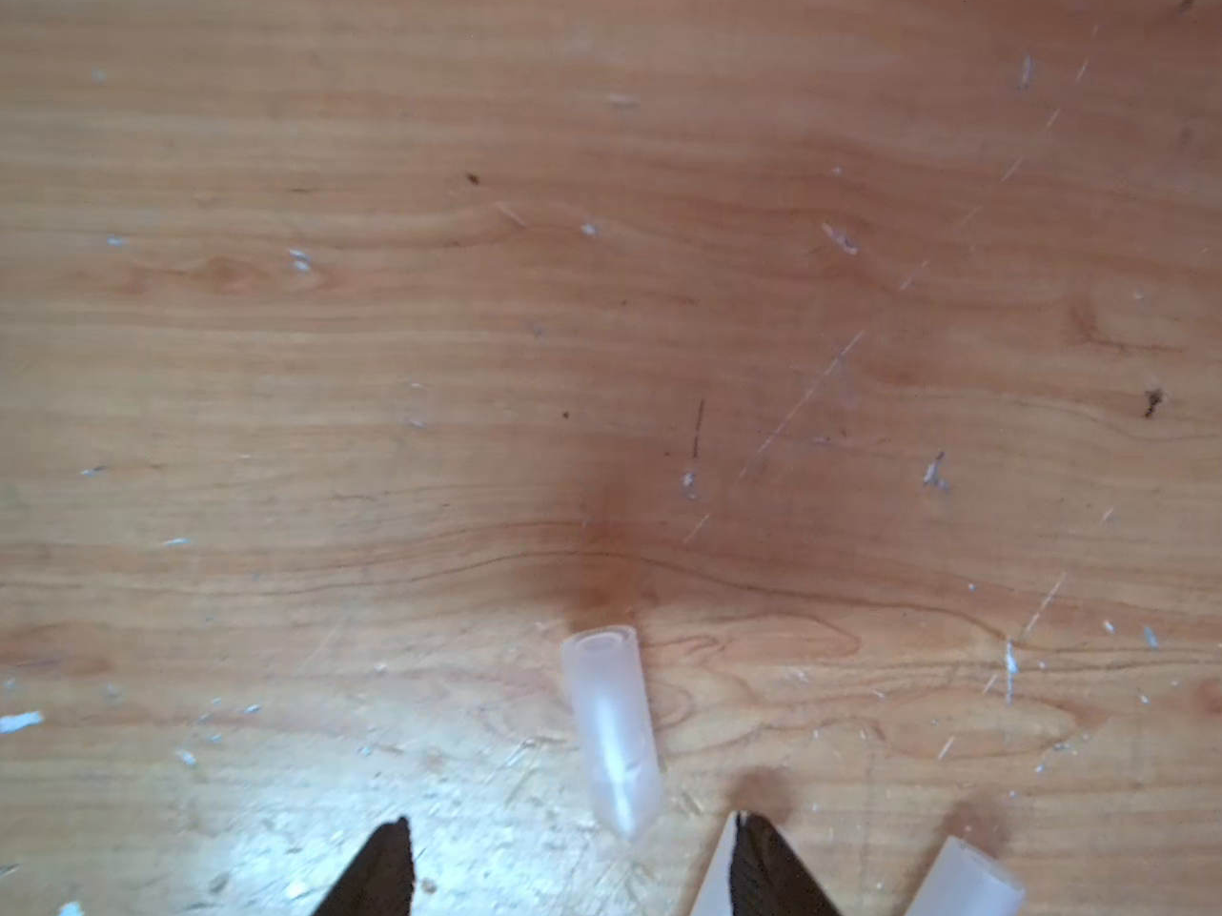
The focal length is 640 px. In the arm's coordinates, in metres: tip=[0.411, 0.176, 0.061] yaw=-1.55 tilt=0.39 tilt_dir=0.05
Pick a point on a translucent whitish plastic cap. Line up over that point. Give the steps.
Translucent whitish plastic cap: at (604, 678)
Spot straight below the gripper: (569, 725)
Offset right in the image ≈ 0.007 m
Offset up in the image ≈ 0.012 m
Image right, in the arm's axes = (cos(yaw), sin(yaw)) = (cos(-1.55), sin(-1.55)) = (0.021, -1.000)
Image up, in the arm's axes = (-sin(yaw), cos(yaw)) = (1.000, 0.021)
Move = offset right × image right + offset up × image up = 0.007 × (0.021, -1.000) + 0.012 × (1.000, 0.021) = (0.012, -0.007) m
Goal = tip + move = (0.411, 0.176) + (0.012, -0.007) = (0.423, 0.169) m
Length of the move = √(0.012² + (-0.007)²) = 0.014 m
Already lined up (within 0.02 m)? 0.014 < 0.02, so yes
